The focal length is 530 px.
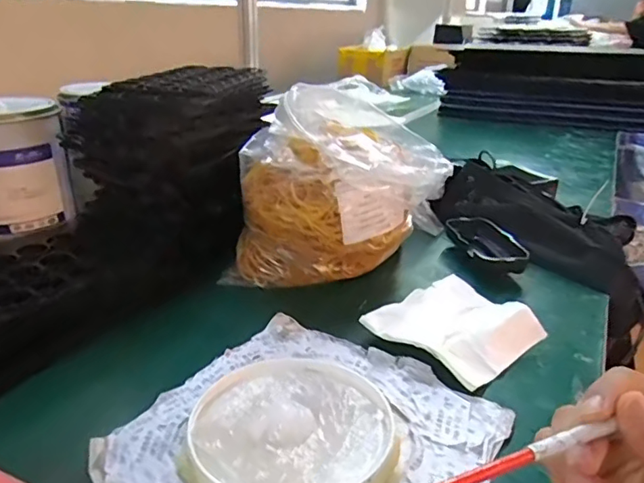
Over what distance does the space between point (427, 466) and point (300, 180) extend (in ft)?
0.868

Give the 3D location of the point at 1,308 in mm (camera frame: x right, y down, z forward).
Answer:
(-222, 46, 367)

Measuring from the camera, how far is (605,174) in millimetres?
880

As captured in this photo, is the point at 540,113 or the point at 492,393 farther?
the point at 540,113

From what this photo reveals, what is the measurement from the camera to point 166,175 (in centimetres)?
48.4

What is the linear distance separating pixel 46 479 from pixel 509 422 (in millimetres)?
300

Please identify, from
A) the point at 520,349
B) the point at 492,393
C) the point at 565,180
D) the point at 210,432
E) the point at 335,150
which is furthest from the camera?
the point at 565,180

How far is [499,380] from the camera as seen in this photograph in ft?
1.253

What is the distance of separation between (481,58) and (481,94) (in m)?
0.083

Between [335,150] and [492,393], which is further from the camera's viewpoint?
[335,150]

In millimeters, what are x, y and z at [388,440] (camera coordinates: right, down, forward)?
(39, 116, 308)

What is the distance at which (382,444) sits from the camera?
0.305 m

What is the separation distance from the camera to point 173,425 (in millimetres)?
333

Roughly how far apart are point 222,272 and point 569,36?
170.7 cm

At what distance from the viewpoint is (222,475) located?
28.2 centimetres

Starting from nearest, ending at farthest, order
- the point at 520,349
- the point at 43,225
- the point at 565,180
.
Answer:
the point at 520,349
the point at 43,225
the point at 565,180

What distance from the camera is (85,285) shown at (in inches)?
16.28

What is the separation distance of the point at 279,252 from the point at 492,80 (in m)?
0.990

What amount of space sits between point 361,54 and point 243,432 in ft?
5.298

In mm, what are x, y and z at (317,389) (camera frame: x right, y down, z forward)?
(-3, 98, 351)

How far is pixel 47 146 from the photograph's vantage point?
503mm

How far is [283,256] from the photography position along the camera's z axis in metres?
0.493
